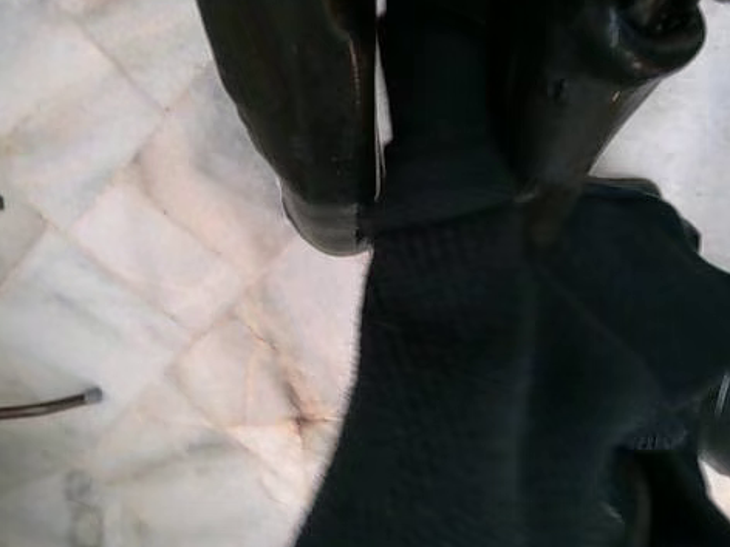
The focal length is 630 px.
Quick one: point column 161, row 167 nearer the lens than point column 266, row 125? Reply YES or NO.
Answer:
NO.
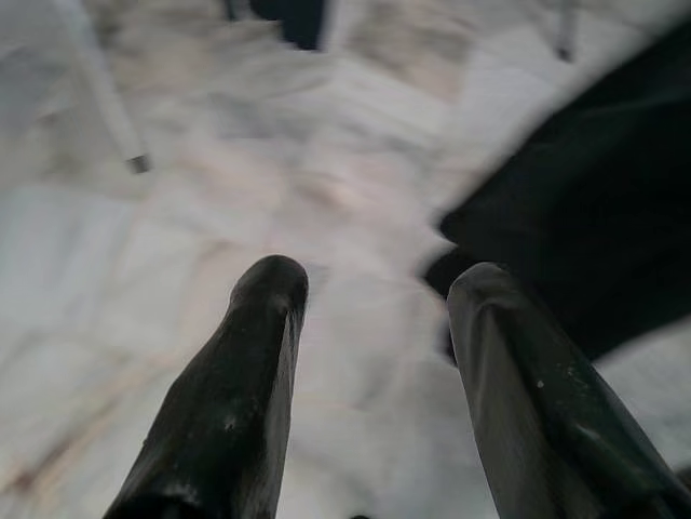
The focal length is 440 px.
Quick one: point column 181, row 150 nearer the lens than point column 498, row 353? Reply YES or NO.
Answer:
NO.
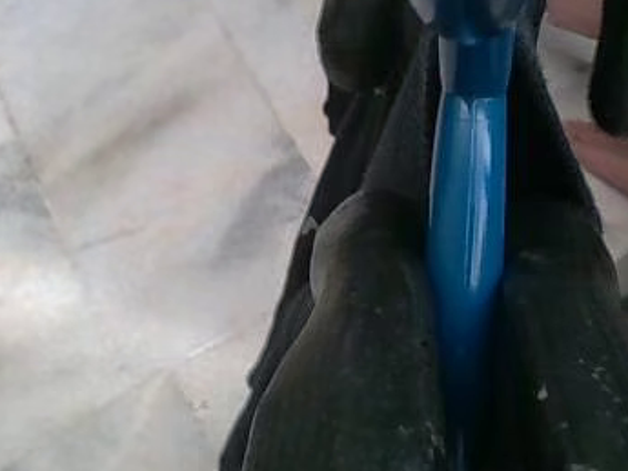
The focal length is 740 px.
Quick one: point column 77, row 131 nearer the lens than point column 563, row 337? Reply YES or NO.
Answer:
NO.
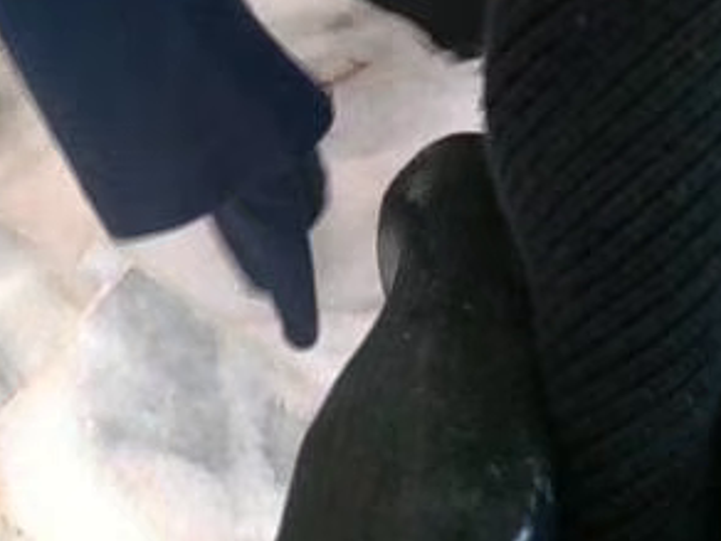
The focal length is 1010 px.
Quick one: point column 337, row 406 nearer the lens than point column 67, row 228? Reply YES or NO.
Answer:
YES.
